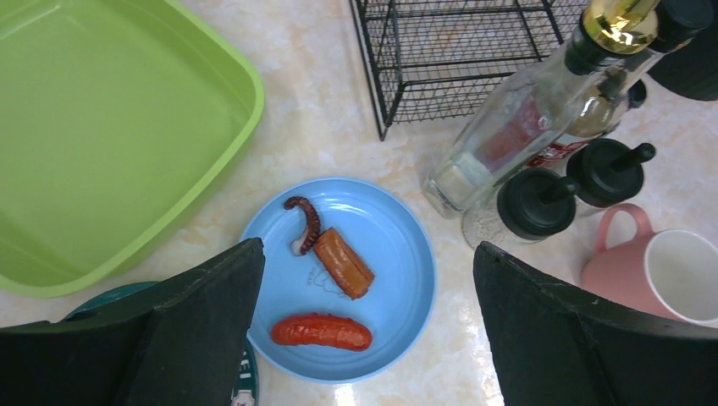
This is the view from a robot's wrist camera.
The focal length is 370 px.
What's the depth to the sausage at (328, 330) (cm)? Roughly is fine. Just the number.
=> 34
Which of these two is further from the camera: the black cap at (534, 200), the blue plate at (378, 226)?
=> blue plate
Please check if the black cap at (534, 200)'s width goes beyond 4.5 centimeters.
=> yep
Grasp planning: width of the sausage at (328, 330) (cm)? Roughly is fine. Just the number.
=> 3
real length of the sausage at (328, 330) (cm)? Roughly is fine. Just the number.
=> 9
